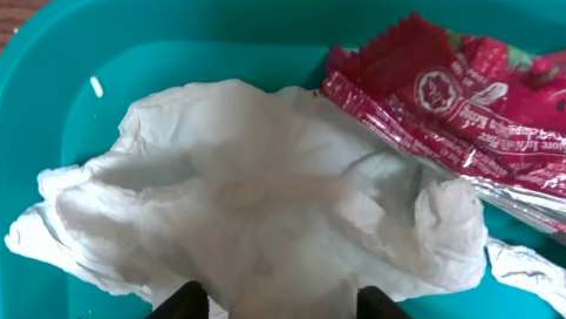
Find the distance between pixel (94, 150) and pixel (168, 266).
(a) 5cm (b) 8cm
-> (a) 5cm
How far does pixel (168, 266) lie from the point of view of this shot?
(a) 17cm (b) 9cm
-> (b) 9cm
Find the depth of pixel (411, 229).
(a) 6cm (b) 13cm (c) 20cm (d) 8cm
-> (d) 8cm
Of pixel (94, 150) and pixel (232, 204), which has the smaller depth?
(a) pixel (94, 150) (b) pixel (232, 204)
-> (b) pixel (232, 204)
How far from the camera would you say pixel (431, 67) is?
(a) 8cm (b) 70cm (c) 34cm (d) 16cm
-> (a) 8cm
